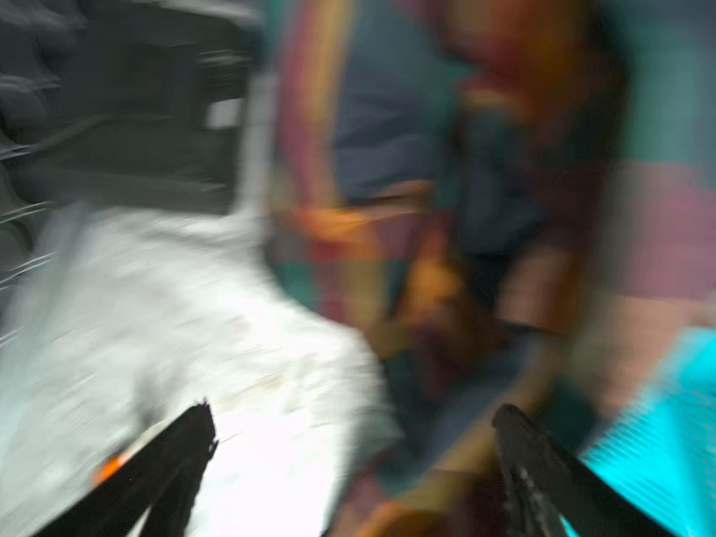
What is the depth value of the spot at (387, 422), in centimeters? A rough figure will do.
31 centimeters
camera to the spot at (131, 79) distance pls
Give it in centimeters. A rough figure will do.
29 centimeters
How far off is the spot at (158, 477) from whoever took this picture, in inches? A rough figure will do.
3 inches
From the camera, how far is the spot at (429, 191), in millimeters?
238 millimeters
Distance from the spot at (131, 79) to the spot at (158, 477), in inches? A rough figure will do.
14 inches
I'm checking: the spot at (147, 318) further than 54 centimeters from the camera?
no
